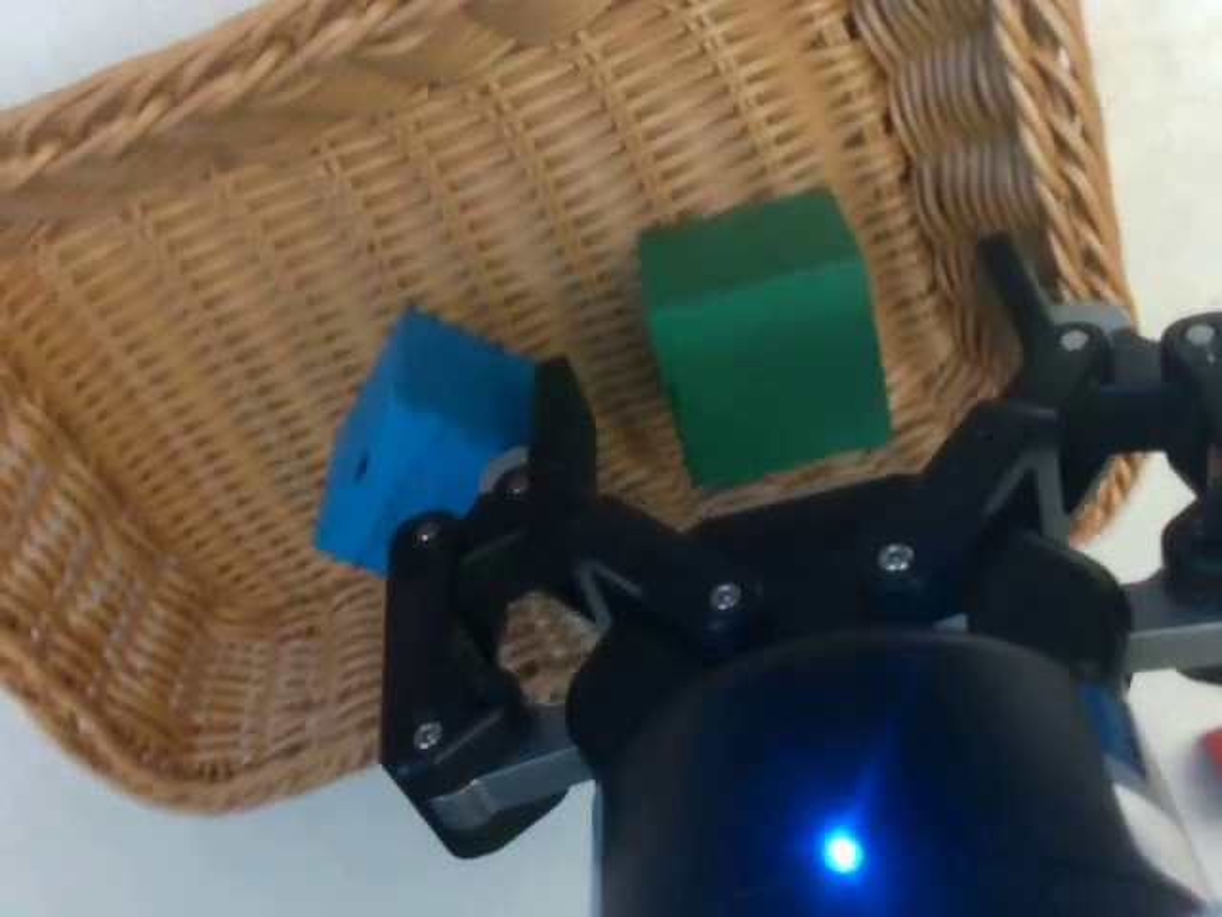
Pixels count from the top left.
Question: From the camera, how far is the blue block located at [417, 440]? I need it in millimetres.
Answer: It's 273 millimetres away.

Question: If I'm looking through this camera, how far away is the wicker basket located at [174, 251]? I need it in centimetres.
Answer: I'd estimate 30.4 centimetres.

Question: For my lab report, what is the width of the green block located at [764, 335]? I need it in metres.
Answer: Just about 0.049 metres.

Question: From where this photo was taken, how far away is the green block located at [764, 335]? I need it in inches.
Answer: About 10.2 inches from the camera.

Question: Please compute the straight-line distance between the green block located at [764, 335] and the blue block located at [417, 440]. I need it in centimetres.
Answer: Estimated: 8.4 centimetres.

